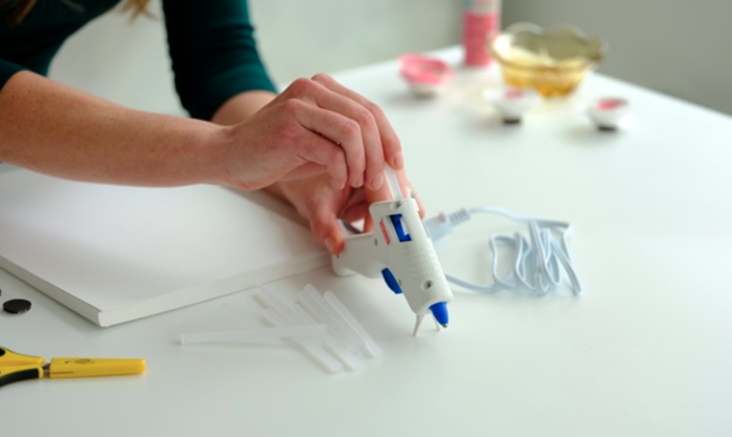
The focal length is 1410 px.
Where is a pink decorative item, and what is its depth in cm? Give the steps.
Location: (425, 74)
Opposite edges: (400, 64), (447, 83)
Size in the image = √((447 − 400)² + (83 − 64)²) = 51 px
True size ≈ 6.4 cm
Distance from the camera = focal length × true size ÷ size in the image = 1410 × 6.4 ÷ 51 = 176.9 cm
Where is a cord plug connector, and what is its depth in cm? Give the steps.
Location: (444, 223)
Opposite edges: (426, 231), (469, 212)
Size in the image = √((469 − 426)² + (231 − 212)²) = 47 px
True size ≈ 4.7 cm
Distance from the camera = focal length × true size ÷ size in the image = 1410 × 4.7 ÷ 47 = 141.0 cm
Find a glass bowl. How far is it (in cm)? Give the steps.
Location: (545, 58)
Opposite edges: (491, 53), (601, 59)
Size in the image = √((601 − 491)² + (59 − 53)²) = 110 px
True size ≈ 14.5 cm
Distance from the camera = focal length × true size ÷ size in the image = 1410 × 14.5 ÷ 110 = 185.9 cm
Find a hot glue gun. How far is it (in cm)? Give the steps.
Location: (399, 259)
Opposite edges: (369, 208), (447, 326)
Size in the image = √((447 − 369)² + (326 − 208)²) = 141 px
True size ≈ 12.8 cm
Distance from the camera = focal length × true size ÷ size in the image = 1410 × 12.8 ÷ 141 = 128.0 cm
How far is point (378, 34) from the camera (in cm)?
245.5
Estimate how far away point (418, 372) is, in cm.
121.2
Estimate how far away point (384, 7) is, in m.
2.43
